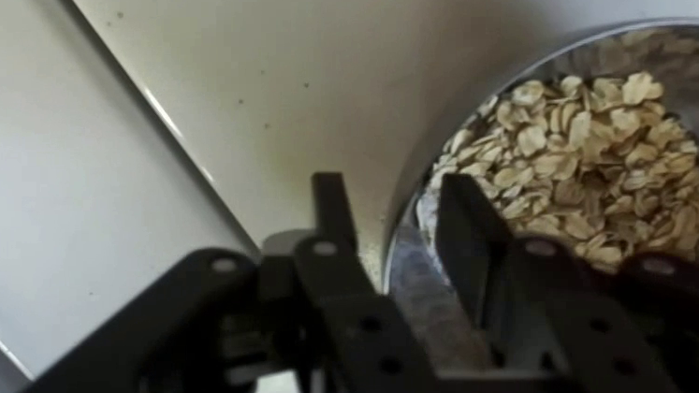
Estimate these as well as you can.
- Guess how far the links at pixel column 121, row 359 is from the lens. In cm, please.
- Around 9.5 centimetres.
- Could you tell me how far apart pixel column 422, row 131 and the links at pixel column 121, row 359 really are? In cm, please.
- Roughly 14.3 centimetres.
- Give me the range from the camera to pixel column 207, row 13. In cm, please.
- 19.4 centimetres from the camera.
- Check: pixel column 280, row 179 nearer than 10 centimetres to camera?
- nope
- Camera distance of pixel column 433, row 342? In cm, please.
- About 19.8 centimetres from the camera.
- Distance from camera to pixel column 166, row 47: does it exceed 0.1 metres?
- yep
